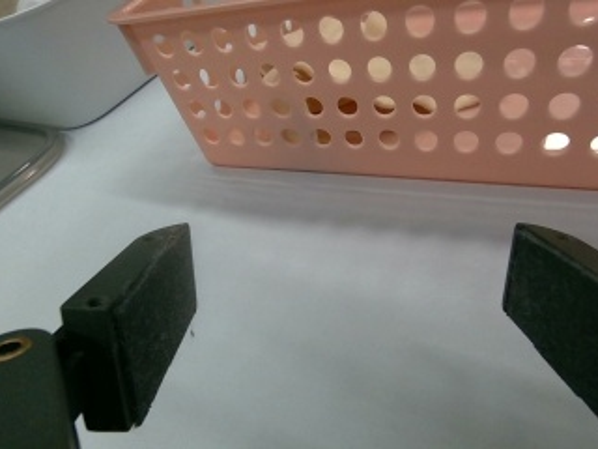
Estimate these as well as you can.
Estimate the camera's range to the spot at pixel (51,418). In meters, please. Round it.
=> 0.05 meters
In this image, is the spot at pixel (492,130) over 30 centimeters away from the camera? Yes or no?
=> no
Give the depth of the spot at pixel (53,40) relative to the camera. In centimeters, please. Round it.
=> 26 centimeters
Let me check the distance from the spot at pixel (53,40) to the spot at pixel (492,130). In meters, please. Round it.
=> 0.27 meters
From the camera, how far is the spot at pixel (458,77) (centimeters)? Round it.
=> 13 centimeters
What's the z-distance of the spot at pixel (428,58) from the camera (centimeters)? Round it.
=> 13 centimeters
